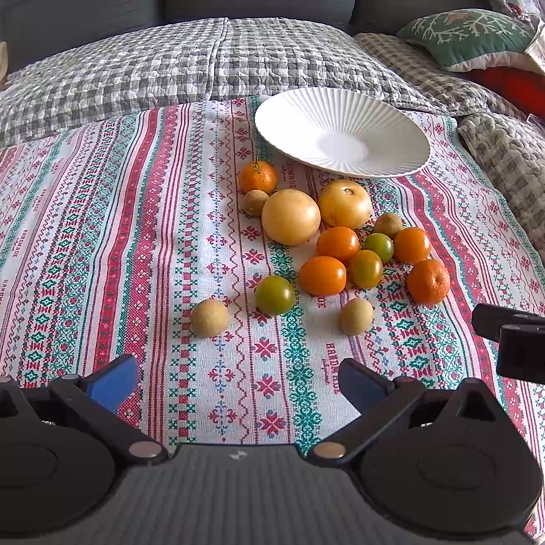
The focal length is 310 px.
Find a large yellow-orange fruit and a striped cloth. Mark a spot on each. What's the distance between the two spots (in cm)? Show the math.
Large yellow-orange fruit: at (290, 216), depth ~ 25.4 cm
Striped cloth: at (87, 247), depth ~ 28.2 cm
Difference across the image ~ 19.3 cm
Depth difference = 28.2 - 25.4 = 2.8 cm
Distance = sqrt(difference across the image**2 + depth difference**2) = sqrt(19.3**2 + 2.8**2) = 19.5 cm
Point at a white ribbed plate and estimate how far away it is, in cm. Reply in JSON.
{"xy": [339, 131], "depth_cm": 36.0}
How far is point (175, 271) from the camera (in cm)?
25.4
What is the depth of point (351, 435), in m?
0.07
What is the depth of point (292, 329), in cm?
23.4
